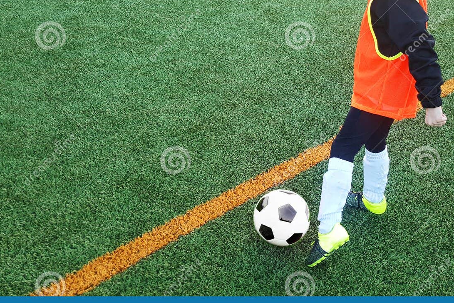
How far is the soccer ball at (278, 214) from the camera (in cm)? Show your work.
Edge pixels: (253, 216), (309, 216)
True size ≈ 27.5 cm
Apparent size = 309 - 253 = 56 px
Focal length ≈ 480 px
Distance from the camera = focal length × true size / apparent size = 480 × 27.5 / 56 = 235.7 cm
